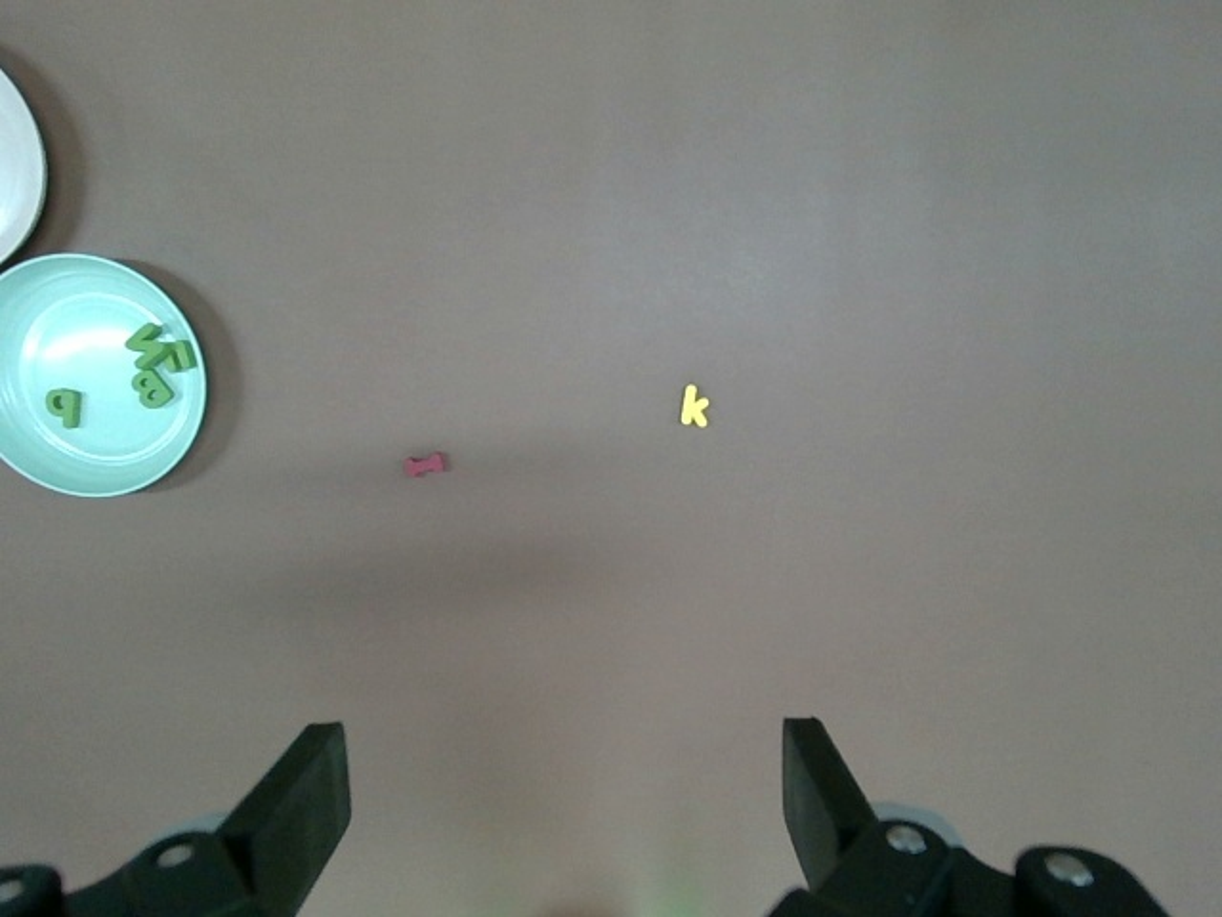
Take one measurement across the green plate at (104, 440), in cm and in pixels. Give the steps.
Real size ≈ 19.4 cm
Edge pixels: (103, 258), (103, 495)
Apparent size = 495 − 258 = 237 px
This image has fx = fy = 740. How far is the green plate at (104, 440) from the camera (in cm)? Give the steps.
Distance = focal length × real size / apparent size = 740 × 19.4 / 237 = 60.6 cm
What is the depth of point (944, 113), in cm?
59.2
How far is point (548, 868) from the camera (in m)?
0.703
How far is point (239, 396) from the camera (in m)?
0.627
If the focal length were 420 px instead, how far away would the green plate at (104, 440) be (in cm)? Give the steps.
Distance = focal length × real size / apparent size = 420 × 19.4 / 237 = 34.4 cm
